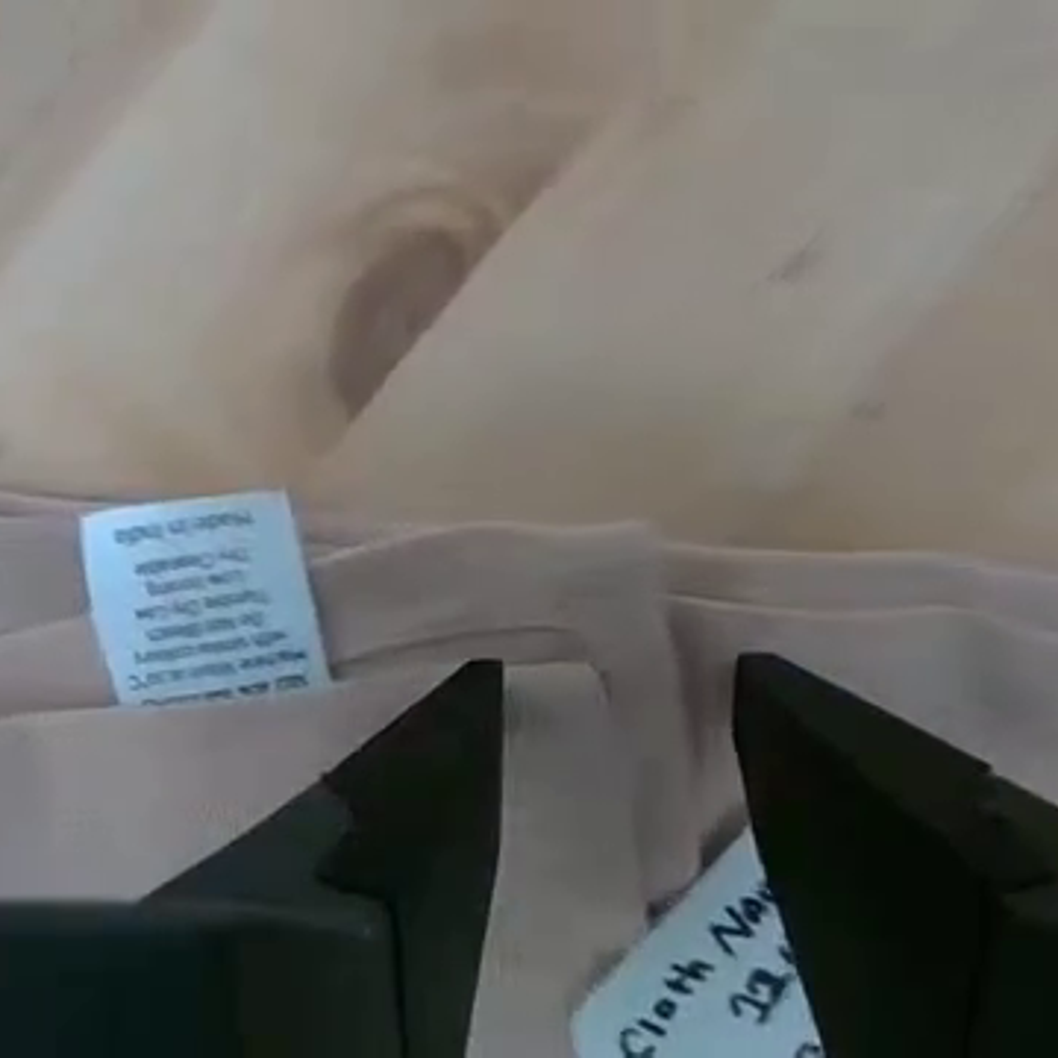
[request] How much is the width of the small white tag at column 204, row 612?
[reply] I'd estimate 3 centimeters.
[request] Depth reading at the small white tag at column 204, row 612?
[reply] Close to 12 centimeters.
